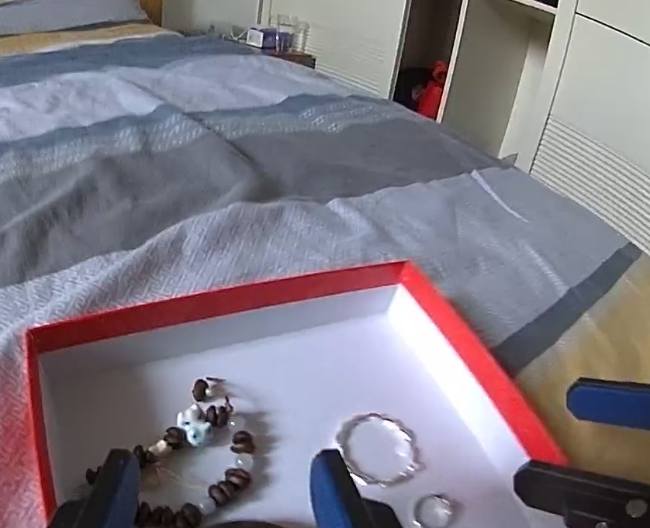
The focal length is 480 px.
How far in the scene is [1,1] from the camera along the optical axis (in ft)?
3.51

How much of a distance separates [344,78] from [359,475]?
1.66m

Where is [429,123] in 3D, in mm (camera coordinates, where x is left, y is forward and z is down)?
(-156, 662, -204)

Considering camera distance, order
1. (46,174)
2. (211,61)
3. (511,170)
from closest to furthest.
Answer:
1. (46,174)
2. (511,170)
3. (211,61)

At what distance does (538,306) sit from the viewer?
337 mm

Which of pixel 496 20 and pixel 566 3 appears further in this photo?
pixel 496 20

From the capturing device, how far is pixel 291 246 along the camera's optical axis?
318mm

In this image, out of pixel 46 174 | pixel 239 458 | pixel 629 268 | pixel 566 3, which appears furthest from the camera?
pixel 566 3

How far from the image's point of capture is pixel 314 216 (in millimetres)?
357

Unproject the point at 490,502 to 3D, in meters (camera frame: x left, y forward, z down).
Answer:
(-0.086, 0.201, 0.109)

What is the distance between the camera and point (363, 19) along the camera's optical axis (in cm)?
151.2

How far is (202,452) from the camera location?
0.18 m

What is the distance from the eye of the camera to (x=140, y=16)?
1213 millimetres

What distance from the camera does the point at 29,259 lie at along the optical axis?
260 mm

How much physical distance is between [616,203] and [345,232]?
3.372ft

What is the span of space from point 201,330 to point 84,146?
0.30 meters

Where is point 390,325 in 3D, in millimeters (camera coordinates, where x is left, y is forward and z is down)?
(-39, 281, 35)

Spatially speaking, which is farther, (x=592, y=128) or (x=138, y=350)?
(x=592, y=128)

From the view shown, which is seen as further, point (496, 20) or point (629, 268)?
point (496, 20)

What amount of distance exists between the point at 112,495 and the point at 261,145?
429mm

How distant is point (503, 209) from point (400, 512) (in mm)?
357

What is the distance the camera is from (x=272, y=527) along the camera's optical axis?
0.16 meters

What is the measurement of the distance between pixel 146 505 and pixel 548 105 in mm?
1304
